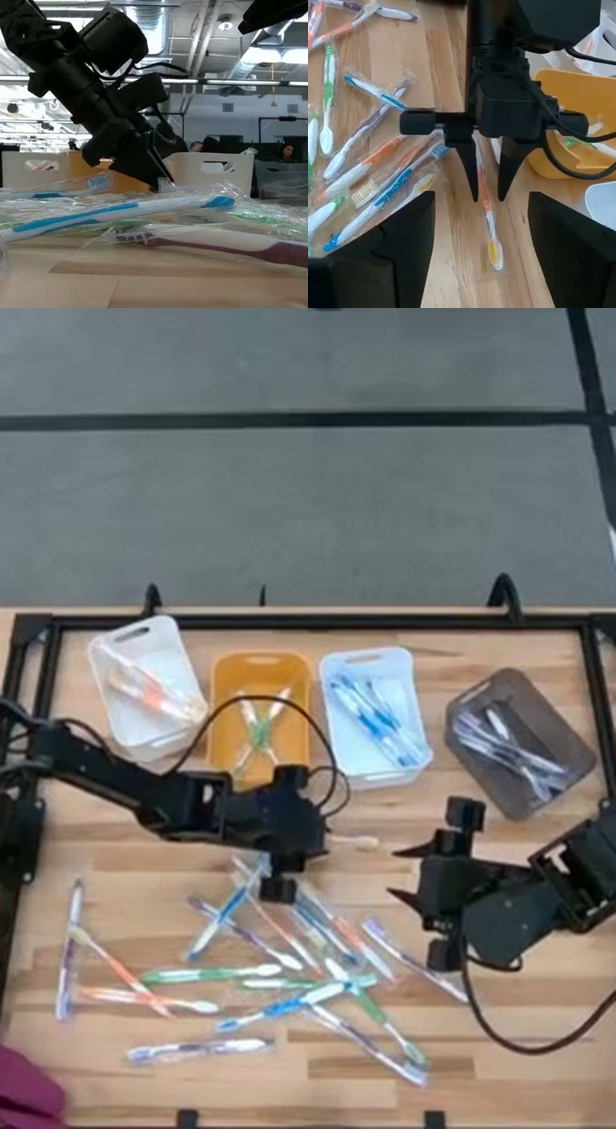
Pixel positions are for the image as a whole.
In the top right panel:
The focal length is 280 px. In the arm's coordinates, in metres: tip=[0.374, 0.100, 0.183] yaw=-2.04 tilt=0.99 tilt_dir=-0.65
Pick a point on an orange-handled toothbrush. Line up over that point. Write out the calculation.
Orange-handled toothbrush: at (491, 233)
Spot straight below the gripper: (412, 286)
Error right in the image ≈ 0.084 m
Error up in the image ≈ 0.058 m
Image right, in the arm's axes = (cos(yaw), sin(yaw)) = (cos(-2.04), sin(-2.04)) = (-0.452, -0.892)
Image up, in the arm's axes = (-sin(yaw), cos(yaw)) = (0.892, -0.452)
Move = error right * image right + error up * image up = 0.084 * (-0.452, -0.892) + 0.058 * (0.892, -0.452) = (0.014, -0.101) m
New position = tip + move = (0.374, 0.100) + (0.014, -0.101) = (0.388, -0.001) m
Distance to move = sqrt(0.014^2 + (-0.101)^2) = 0.102 m
Already lined up (within 0.02 m)? 0.102 >= 0.02, so no
